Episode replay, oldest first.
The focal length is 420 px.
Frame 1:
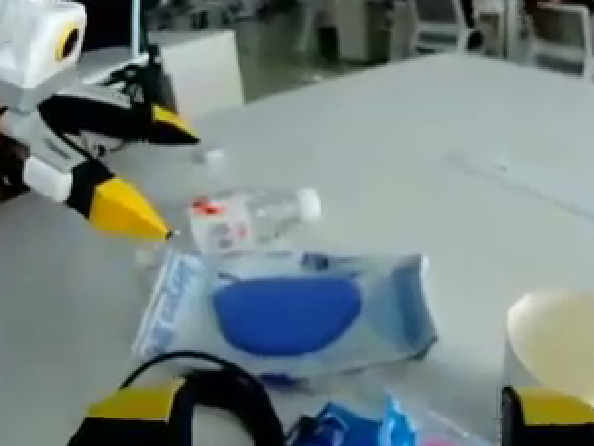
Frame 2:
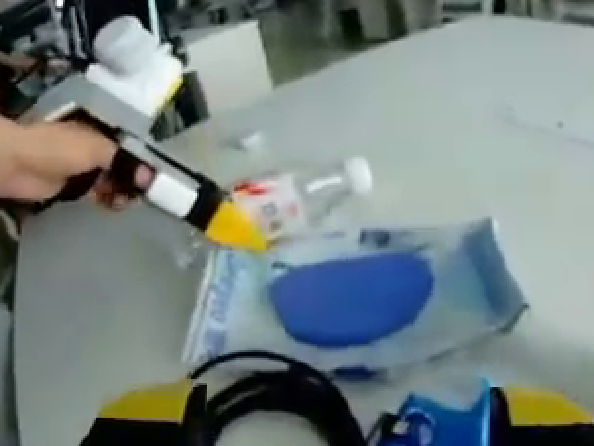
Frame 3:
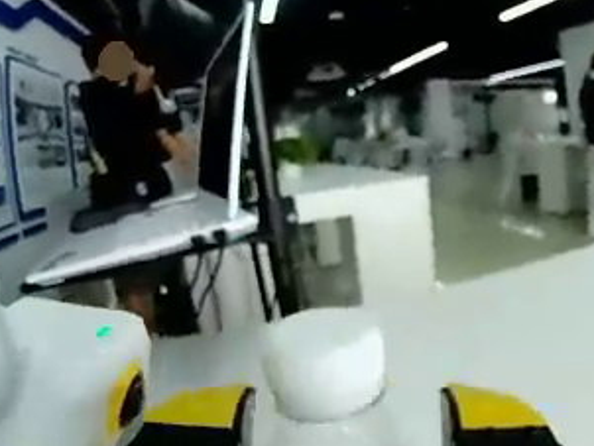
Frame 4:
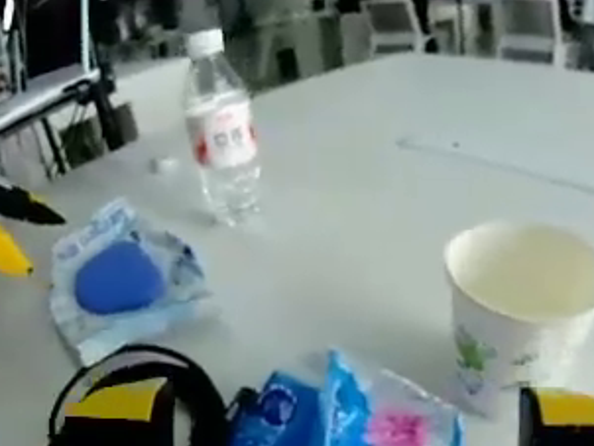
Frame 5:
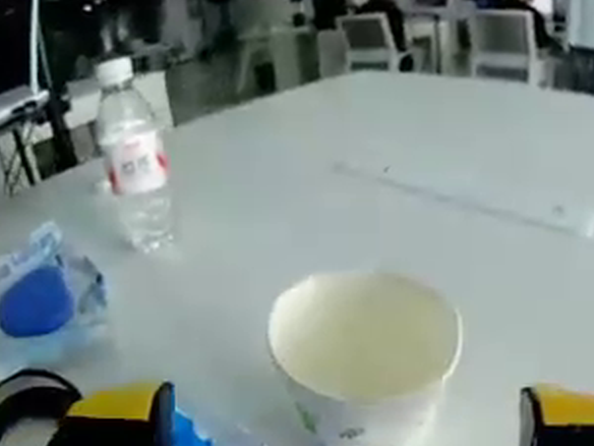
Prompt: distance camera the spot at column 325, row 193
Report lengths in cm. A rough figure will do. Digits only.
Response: 44

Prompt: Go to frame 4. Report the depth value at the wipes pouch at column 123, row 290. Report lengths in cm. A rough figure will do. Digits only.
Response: 30

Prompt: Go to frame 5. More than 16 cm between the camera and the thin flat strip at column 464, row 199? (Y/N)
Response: Y

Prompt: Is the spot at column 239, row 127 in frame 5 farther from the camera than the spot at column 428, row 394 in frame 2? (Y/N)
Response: Y

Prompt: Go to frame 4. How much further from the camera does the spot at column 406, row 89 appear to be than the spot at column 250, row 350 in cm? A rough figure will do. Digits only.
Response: 47

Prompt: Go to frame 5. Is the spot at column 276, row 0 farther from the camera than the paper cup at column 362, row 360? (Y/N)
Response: Y

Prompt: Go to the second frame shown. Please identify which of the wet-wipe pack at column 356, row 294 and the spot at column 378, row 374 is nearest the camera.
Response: spot at column 378, row 374

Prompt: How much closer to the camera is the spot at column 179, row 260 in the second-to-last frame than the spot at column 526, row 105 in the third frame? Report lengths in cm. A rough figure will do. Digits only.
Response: 386

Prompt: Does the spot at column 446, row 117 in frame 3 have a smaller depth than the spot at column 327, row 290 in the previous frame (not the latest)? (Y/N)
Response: N

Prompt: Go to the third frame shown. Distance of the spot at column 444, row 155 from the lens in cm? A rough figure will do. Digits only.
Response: 475

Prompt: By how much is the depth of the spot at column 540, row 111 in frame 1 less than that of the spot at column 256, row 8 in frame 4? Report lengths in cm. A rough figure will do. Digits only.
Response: 409

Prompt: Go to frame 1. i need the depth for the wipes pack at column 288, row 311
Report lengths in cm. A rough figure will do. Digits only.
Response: 30

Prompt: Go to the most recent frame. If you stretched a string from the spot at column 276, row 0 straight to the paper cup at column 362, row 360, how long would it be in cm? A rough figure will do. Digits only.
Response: 544

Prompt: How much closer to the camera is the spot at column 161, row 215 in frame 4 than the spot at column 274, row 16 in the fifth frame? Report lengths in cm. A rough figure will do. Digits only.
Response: 437

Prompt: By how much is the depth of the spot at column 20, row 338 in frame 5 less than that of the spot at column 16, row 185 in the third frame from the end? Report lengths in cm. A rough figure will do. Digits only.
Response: 196

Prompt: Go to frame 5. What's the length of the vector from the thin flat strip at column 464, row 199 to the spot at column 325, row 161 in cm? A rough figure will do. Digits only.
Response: 19

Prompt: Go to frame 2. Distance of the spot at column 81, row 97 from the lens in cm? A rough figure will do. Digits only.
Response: 25

